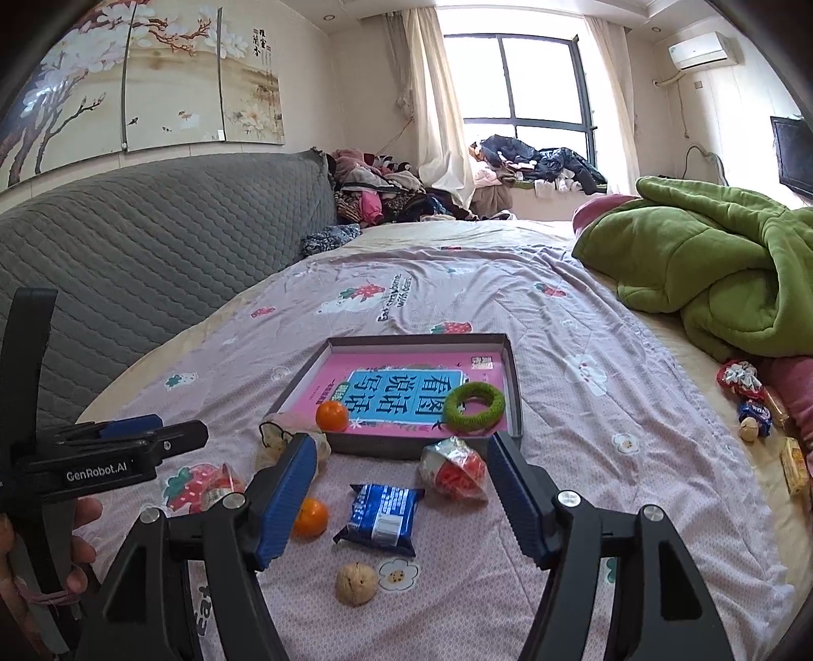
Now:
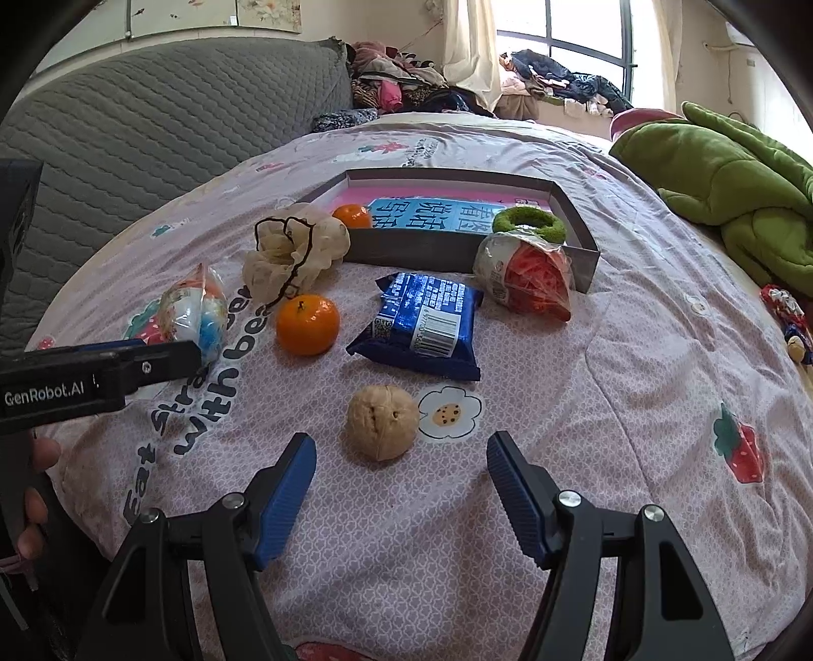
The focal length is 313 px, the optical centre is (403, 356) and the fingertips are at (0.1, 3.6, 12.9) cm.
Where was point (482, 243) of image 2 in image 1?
[423, 450]
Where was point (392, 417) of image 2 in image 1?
[360, 584]
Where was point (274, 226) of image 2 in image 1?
[274, 429]
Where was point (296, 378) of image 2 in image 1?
[303, 550]
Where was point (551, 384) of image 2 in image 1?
[468, 552]
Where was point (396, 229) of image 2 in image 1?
[364, 432]
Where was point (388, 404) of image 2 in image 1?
[358, 577]
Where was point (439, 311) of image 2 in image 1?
[389, 515]
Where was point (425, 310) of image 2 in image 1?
[379, 516]
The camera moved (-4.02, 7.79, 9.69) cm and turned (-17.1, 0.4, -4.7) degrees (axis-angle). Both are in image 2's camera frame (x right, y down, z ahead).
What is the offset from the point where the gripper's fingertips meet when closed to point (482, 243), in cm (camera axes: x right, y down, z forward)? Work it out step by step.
Match in image 1: (423, 450)
Lens distortion: too large to triangulate
Estimated depth ~ 20.0 cm
Right of the camera ~ 5.4 cm
Down from the camera ~ -7.7 cm
Offset = (right, down, depth) - fingertips = (5.4, -7.7, 20.0) - (0.1, 3.6, 12.9) = (5.3, -11.3, 7.1) cm
Between the fingers? no
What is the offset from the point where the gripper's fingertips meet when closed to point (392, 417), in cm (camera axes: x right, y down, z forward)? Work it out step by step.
Match in image 1: (360, 584)
Lens distortion: too large to triangulate
Estimated depth ~ 12.9 cm
Right of the camera = (x - centre x) * depth / focal length = (392 - 403) * 12.9 / 313 = -0.5 cm
Down from the camera = (y - centre y) * depth / focal length = (417 - 356) * 12.9 / 313 = 2.5 cm
Offset = (right, down, depth) - fingertips = (-0.5, 2.5, 12.9) - (0.1, 3.6, 12.9) = (-0.6, -1.1, 0.0) cm
Between the fingers? maybe
